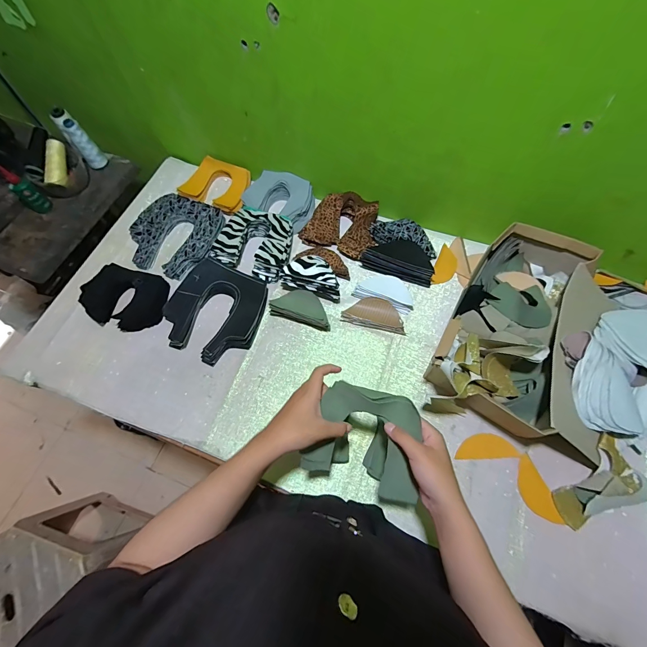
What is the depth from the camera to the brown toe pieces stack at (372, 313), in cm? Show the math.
Edge pixels: (341, 311), (403, 325)
True size across the view ≈ 12.6 cm
Size in the image = √((403 - 341)² + (325 - 311)²) = 64 px
Focal length ≈ 320 px
Distance = focal length × true size / size in the image = 320 × 12.6 / 64 = 63.0 cm
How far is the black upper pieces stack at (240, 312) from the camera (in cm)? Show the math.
Edge pixels: (245, 274), (203, 362)
True size across the view ≈ 19.3 cm
Size in the image = √((245 - 203)² + (362 - 274)²) = 98 px
Distance = focal length × true size / size in the image = 320 × 19.3 / 98 = 63.0 cm
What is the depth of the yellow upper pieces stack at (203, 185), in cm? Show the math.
Edge pixels: (183, 183), (241, 205)
True size across the view ≈ 14.9 cm
Size in the image = √((241 - 183)² + (205 - 183)²) = 62 px
Distance = focal length × true size / size in the image = 320 × 14.9 / 62 = 76.9 cm
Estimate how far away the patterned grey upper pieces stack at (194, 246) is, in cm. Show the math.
Edge pixels: (181, 196), (144, 270)
True size across the view ≈ 18.6 cm
Size in the image = √((181 - 144)² + (270 - 196)²) = 83 px
Distance = focal length × true size / size in the image = 320 × 18.6 / 83 = 71.7 cm
